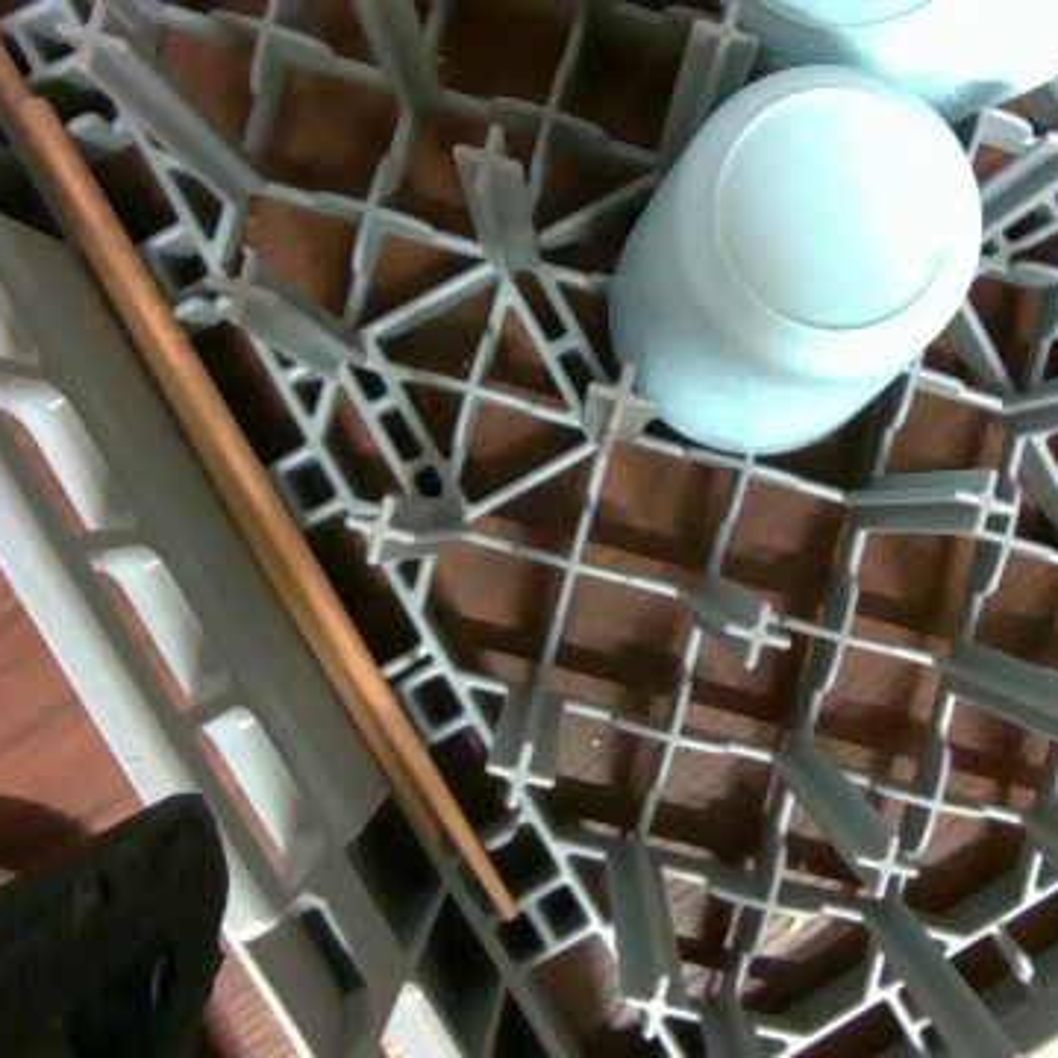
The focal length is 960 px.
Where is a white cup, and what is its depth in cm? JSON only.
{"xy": [800, 260], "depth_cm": 16.9}
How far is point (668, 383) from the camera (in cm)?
22.3
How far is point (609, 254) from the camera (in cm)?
26.7
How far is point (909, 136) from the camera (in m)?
0.171
